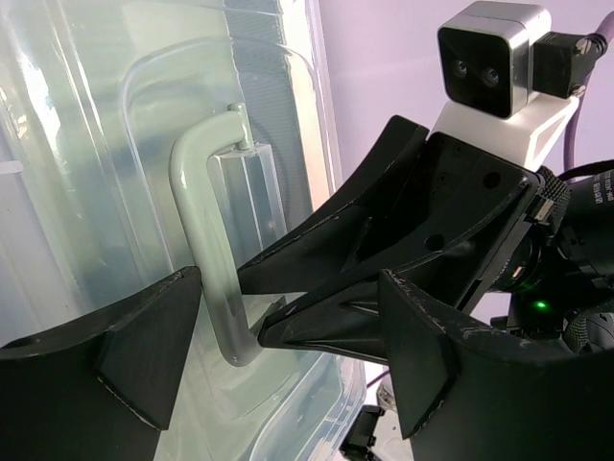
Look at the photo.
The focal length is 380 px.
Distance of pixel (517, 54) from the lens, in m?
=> 0.150
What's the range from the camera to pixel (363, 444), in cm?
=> 58.6
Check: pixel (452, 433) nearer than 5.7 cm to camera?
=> No.
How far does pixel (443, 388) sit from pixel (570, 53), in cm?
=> 14.7
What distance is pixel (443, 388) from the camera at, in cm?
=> 7.9
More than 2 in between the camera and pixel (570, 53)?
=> Yes.
